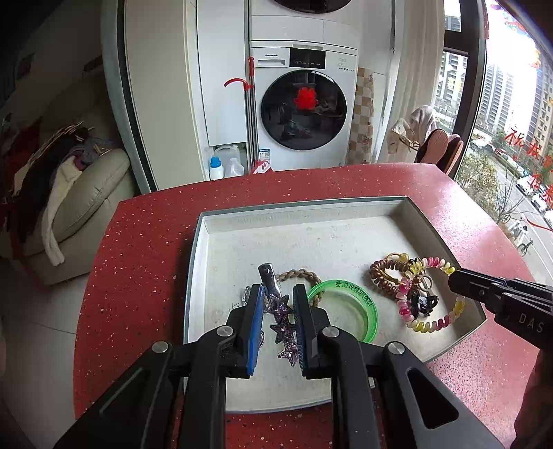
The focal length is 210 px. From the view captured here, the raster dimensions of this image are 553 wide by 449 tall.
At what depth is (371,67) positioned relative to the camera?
37.79 inches

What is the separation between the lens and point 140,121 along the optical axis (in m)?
0.670

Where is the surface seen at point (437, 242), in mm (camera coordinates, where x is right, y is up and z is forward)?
(205, -8, 221)

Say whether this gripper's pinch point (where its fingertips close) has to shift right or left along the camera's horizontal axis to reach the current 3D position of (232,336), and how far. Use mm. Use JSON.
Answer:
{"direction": "left", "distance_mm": 17}

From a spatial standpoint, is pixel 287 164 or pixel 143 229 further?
pixel 287 164

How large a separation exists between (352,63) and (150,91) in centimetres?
103.3

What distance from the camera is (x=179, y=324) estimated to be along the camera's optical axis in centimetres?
18.4

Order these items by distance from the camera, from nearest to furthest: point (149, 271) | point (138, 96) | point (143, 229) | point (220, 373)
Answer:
point (220, 373) → point (149, 271) → point (143, 229) → point (138, 96)

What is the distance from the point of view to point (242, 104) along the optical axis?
0.992 metres

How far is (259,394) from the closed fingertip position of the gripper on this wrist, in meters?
0.096

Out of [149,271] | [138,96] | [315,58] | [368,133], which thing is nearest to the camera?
[149,271]

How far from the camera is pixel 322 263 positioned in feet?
0.763

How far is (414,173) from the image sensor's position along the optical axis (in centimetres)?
40.1

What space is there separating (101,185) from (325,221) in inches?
30.24

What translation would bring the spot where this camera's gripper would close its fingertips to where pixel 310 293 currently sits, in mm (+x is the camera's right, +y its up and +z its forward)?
(29, -18, 59)

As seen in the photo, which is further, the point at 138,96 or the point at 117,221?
the point at 138,96

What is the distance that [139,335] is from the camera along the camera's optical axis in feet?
0.557

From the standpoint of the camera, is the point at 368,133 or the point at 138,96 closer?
the point at 138,96

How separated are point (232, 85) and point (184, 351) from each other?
3.934ft

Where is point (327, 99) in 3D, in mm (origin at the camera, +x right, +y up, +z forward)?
(273, 764, 998)

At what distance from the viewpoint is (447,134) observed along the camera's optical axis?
661 millimetres

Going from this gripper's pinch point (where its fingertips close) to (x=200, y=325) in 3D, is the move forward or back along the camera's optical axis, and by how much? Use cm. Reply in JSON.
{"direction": "forward", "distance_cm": 4.6}

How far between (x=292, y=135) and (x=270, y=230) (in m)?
1.043

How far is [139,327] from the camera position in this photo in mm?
177

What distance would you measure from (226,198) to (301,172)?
15.0 cm

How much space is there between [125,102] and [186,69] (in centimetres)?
29.9

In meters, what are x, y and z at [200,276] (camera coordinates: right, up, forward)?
(-0.081, -0.042, 0.210)
